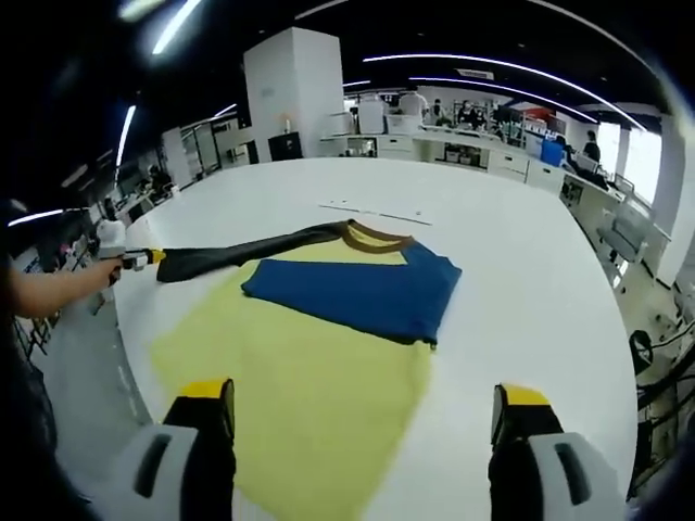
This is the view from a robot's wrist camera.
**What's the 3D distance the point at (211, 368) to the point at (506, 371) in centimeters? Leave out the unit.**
35.0

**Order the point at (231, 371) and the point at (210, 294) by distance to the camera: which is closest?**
point at (231, 371)

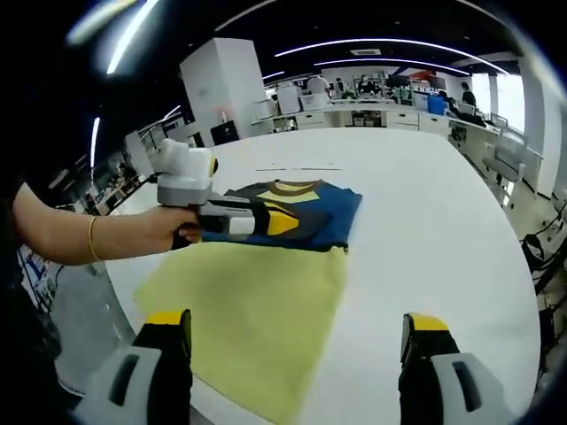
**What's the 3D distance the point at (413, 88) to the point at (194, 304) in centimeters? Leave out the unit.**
618.8

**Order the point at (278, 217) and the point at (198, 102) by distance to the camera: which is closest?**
point at (278, 217)

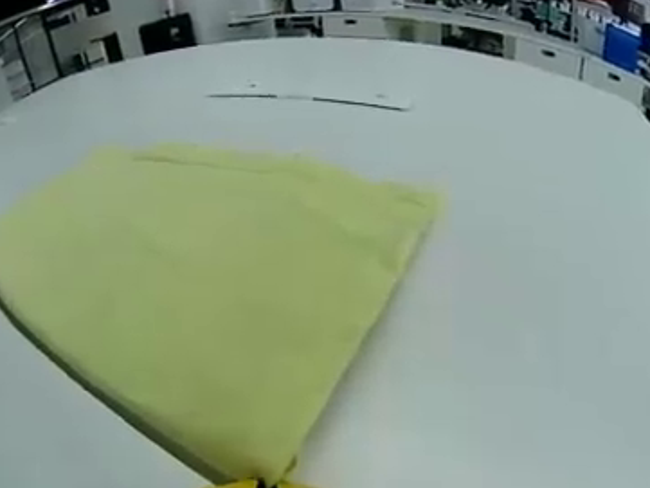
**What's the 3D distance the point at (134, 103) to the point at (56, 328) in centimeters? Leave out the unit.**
54.0

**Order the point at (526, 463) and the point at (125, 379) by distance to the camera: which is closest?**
point at (526, 463)

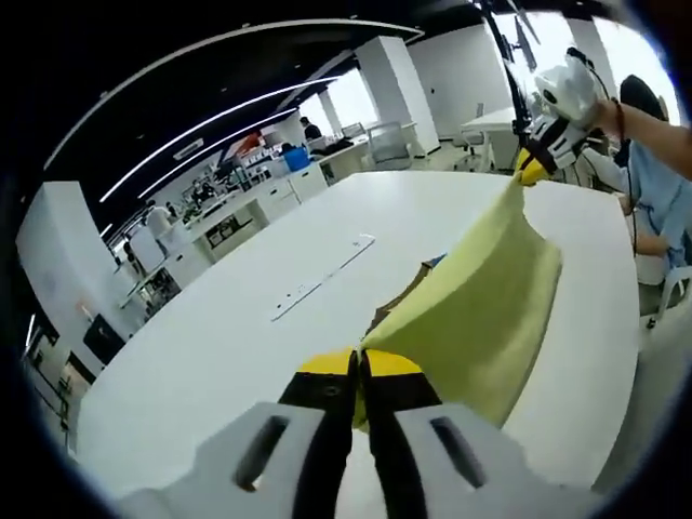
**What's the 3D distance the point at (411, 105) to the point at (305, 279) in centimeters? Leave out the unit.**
439.9

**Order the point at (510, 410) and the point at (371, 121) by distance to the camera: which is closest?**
point at (510, 410)

